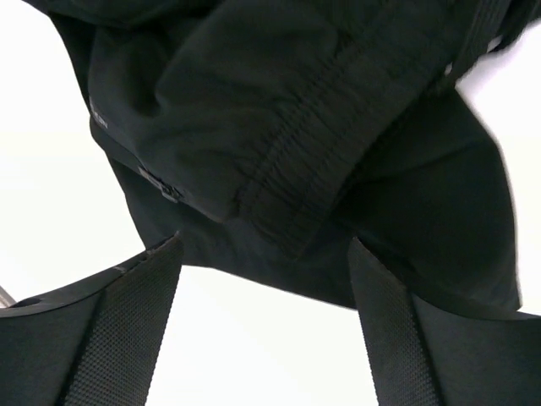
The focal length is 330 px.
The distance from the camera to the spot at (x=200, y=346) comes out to 0.281m.
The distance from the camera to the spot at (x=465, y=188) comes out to 0.167m.
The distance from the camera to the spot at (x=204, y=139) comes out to 0.149m.
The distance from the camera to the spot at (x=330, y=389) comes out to 0.245m.
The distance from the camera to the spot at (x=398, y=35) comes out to 0.135m.
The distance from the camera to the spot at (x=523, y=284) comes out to 0.178m.
